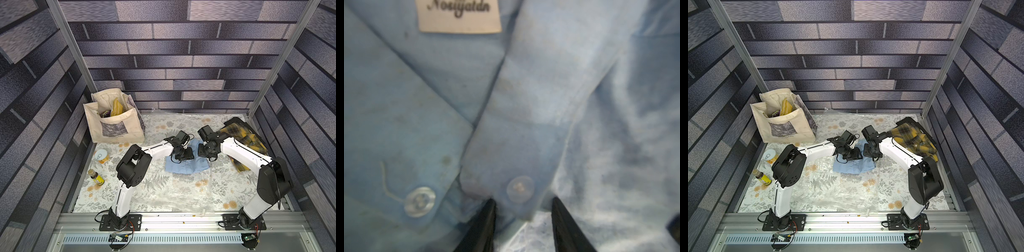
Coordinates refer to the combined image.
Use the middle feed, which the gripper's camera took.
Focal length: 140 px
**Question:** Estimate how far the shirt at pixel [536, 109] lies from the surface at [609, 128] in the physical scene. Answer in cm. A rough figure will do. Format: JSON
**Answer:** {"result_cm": 5}

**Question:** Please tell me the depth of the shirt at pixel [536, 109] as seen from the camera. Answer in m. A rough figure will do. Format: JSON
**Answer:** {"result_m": 0.08}

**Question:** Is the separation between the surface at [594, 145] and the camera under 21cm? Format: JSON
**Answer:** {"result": true}

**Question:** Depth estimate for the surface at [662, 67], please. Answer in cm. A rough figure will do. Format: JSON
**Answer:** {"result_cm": 8}

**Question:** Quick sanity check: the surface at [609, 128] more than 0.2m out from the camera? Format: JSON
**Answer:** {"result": false}

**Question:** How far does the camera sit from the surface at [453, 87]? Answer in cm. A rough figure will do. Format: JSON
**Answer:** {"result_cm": 9}

